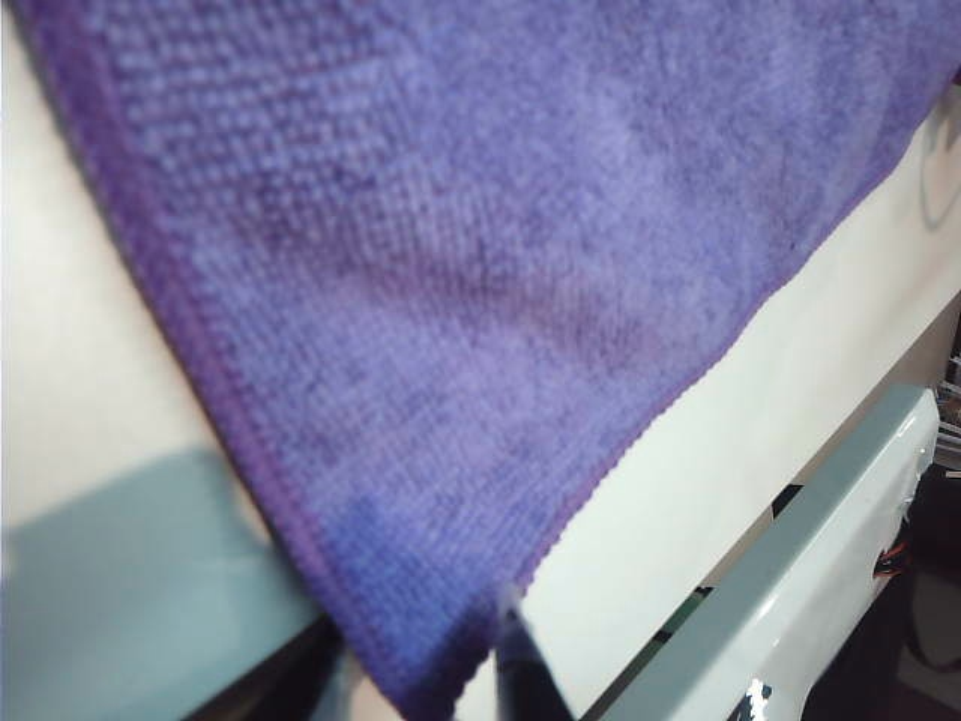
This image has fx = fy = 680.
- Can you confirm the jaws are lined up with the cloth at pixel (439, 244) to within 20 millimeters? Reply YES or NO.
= NO
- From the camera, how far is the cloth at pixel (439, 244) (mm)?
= 86
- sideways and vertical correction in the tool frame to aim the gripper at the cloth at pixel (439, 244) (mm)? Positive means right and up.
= (2, 50)
